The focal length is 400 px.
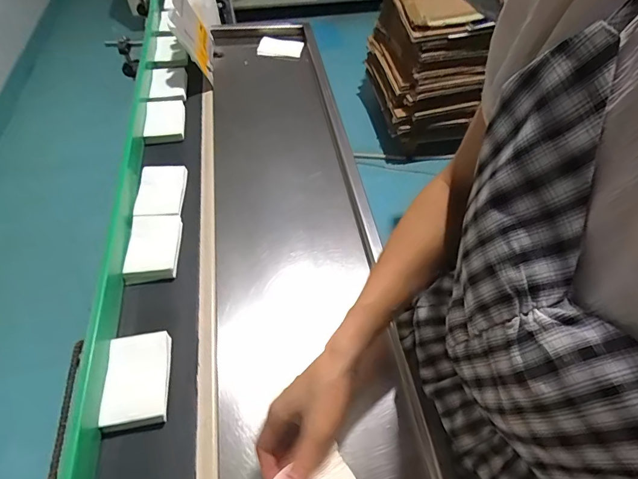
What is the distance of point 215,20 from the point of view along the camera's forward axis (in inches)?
48.88

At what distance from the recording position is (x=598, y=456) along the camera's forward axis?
21.5cm

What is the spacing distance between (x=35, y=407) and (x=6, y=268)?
0.69 meters

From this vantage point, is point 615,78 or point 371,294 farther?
point 371,294

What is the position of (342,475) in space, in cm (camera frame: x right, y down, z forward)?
(2.2, 21.9, 37.0)

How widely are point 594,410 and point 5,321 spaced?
2.41 m

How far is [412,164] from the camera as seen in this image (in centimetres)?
208.9

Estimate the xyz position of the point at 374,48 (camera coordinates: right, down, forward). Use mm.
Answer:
(298, -1032, 2146)

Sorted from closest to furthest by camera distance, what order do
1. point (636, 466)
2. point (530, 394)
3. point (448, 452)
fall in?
point (636, 466) < point (530, 394) < point (448, 452)

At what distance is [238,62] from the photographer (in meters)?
0.98

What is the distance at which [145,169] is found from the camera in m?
0.67

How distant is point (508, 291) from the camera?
0.25 meters

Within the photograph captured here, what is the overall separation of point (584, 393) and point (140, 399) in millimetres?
434

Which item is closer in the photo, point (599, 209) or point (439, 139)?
point (599, 209)

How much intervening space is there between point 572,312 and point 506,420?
3.90 inches

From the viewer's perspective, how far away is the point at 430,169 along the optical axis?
2098 millimetres

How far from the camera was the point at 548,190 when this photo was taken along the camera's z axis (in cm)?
23.1

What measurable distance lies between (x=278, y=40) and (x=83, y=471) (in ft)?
3.23

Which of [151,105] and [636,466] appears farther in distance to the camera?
[151,105]

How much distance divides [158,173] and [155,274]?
20.1 centimetres

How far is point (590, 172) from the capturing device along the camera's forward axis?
213 millimetres

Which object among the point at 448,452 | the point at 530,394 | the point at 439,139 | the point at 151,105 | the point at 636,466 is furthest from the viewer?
the point at 439,139

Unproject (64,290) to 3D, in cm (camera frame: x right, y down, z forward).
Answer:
(-142.1, 28.4, 221.5)
